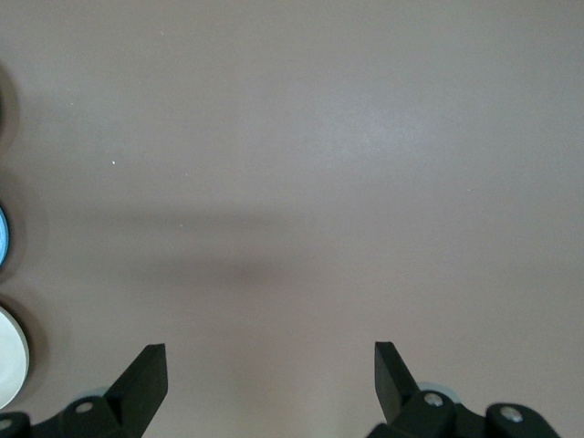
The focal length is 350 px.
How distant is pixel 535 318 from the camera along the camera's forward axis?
0.575 metres

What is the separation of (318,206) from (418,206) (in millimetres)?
156

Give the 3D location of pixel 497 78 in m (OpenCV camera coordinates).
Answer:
(0.301, -0.210, 0.518)

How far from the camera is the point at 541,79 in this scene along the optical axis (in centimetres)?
51.6

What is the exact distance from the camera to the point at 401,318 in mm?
583

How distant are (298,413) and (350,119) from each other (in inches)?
19.93

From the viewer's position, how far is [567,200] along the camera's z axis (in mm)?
542

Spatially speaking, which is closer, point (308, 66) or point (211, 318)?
point (308, 66)

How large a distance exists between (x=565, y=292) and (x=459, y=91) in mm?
366

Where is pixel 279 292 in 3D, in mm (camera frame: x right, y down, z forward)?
(-24, 119, 583)

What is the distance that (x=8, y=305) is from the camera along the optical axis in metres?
0.602

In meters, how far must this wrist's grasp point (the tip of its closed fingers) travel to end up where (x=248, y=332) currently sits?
0.457

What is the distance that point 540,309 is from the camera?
1.877ft

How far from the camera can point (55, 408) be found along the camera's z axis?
2.075 ft

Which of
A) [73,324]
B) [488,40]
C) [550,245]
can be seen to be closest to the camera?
[488,40]

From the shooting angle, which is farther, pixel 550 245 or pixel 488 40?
pixel 550 245

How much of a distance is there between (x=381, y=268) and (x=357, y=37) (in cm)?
35.5

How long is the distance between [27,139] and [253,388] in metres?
0.554

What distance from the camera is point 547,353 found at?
58.4 cm

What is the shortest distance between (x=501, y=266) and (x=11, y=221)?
0.805m

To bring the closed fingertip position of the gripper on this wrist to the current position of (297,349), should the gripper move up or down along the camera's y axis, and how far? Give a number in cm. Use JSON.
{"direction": "down", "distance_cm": 15.9}

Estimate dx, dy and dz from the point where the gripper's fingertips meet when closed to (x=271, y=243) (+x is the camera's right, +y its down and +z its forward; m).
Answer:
(-0.026, -0.023, 0.407)

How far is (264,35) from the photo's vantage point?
0.521 metres

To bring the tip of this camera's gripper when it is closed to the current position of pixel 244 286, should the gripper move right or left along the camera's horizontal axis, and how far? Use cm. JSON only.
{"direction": "left", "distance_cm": 7.2}

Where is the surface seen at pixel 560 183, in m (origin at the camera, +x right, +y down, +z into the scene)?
(0.411, -0.056, 0.539)

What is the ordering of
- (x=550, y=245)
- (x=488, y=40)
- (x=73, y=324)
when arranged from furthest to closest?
(x=73, y=324)
(x=550, y=245)
(x=488, y=40)
